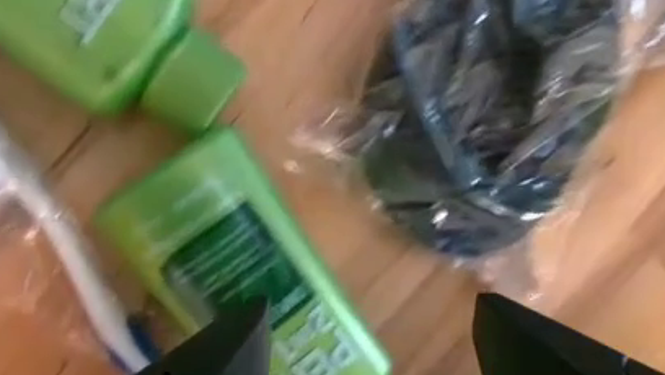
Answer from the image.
the surface at (662, 247) camera distance: 18 centimeters
the surface at (268, 191) or the surface at (427, 149) in front: The surface at (268, 191)
the surface at (167, 57) compared to the surface at (475, 44), nearer: The surface at (167, 57)
camera depth of the surface at (157, 39): 11 centimeters
the surface at (330, 172) depth (from camera): 15 centimeters
